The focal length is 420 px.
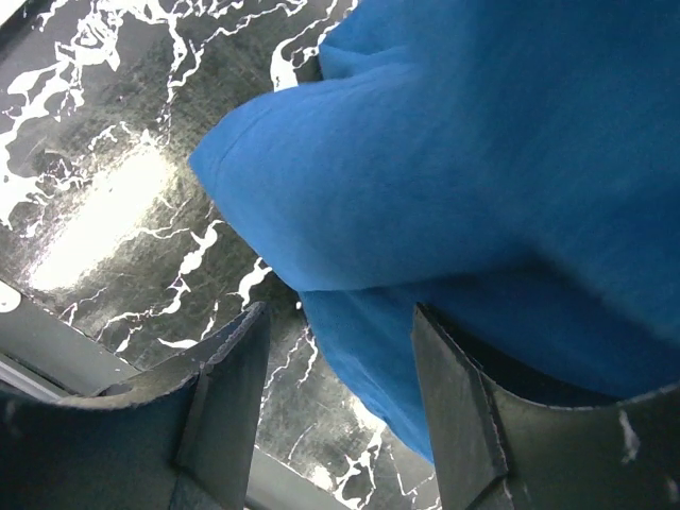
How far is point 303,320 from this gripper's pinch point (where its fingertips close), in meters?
0.101

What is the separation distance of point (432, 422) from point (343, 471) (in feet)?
0.561

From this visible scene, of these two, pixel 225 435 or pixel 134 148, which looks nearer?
pixel 225 435

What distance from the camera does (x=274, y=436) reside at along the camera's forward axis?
0.813 feet

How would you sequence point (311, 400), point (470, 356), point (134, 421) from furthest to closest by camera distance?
point (311, 400) → point (470, 356) → point (134, 421)

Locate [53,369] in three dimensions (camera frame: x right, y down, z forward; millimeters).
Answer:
(-155, 58, 219)

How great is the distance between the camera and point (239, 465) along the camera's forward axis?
0.107m

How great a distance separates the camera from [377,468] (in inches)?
10.57

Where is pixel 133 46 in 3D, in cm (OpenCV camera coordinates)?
(-10.8, -10.9, 21.1)

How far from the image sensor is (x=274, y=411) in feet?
0.809

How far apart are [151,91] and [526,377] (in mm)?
221

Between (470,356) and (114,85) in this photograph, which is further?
(114,85)

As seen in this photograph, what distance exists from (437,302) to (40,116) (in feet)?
0.689

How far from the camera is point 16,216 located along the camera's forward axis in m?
0.204

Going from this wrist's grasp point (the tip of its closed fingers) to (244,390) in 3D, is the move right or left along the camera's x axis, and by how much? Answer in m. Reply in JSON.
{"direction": "left", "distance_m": 0.025}

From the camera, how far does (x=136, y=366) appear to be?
22.4 cm

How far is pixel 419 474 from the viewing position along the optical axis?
27.7 centimetres

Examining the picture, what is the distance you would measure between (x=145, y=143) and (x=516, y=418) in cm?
21.9

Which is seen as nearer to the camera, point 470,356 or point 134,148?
point 470,356

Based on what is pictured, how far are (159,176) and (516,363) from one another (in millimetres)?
199

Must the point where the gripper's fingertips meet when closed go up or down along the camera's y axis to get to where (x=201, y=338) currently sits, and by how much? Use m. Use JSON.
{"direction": "down", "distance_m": 0.025}

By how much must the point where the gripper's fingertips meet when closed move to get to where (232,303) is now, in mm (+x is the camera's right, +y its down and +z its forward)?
(-61, 5, 86)

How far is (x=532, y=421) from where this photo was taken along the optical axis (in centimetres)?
5.6

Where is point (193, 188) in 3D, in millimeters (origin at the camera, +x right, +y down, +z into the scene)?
(-81, -38, 224)

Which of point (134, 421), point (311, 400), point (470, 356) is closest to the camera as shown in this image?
point (134, 421)

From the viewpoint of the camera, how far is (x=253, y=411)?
12.2 centimetres

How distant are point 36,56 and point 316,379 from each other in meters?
0.223
